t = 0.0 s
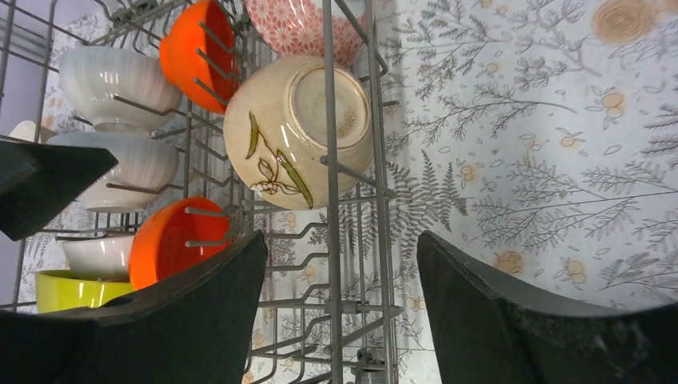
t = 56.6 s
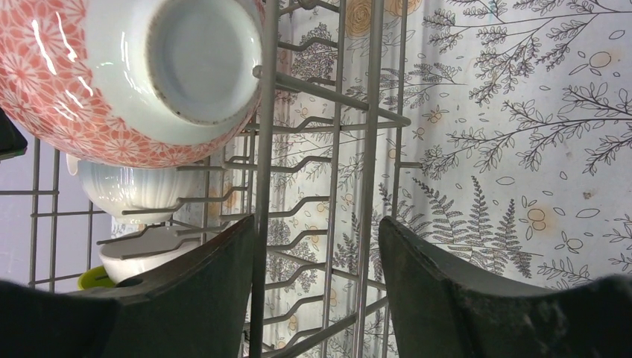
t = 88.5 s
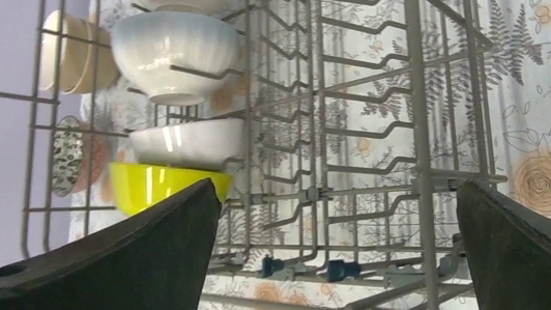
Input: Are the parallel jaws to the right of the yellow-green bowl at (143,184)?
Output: yes
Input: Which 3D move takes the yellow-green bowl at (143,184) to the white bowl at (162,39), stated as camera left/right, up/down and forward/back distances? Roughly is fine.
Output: 1 centimetre right, then 12 centimetres up, then 1 centimetre forward
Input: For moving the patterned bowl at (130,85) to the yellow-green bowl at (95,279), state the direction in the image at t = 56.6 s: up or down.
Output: down
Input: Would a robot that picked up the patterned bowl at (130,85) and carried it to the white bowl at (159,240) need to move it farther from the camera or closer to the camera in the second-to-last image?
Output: farther
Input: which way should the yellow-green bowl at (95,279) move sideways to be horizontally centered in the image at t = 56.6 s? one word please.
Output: right
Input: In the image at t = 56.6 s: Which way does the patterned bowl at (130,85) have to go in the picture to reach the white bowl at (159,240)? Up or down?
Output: down
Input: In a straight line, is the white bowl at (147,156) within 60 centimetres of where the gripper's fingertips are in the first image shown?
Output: yes
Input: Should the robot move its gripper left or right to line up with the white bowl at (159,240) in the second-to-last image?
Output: left
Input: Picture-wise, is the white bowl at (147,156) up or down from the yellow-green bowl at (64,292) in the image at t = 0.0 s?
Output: up
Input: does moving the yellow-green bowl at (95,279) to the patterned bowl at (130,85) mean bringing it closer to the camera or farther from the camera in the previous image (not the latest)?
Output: closer
